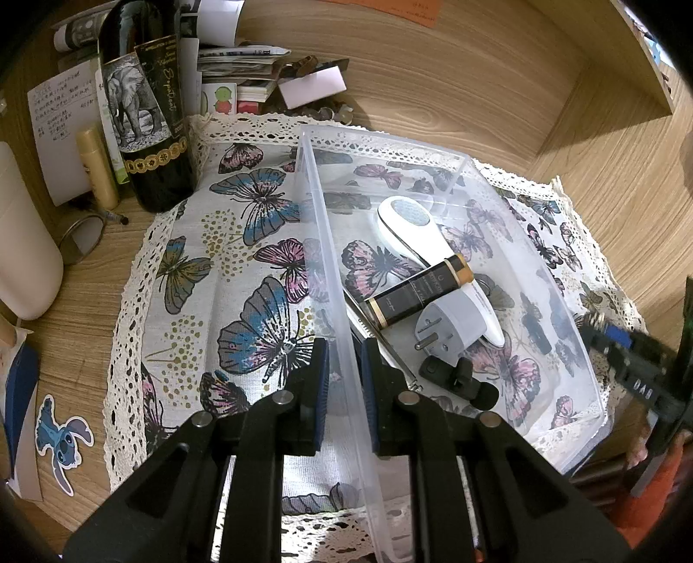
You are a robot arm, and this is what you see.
From the viewpoint of this photo, pixel (272, 283) is 7.1 inches away.
From the viewpoint of this photo, pixel (495, 370) is 7.0 inches away.
From the viewpoint of this photo, pixel (279, 335) is 6.3 inches away.
From the viewpoint of this photo, pixel (172, 454) is 1.9 inches away.
From the viewpoint of this photo, pixel (163, 169) is 6.9 inches away.
From the viewpoint of this photo, pixel (213, 247) is 7.4 inches away.
Pixel (463, 373) has a depth from the camera of 5.8 inches.
Pixel (495, 370) lies at a distance from pixel (172, 454) of about 8.3 inches.
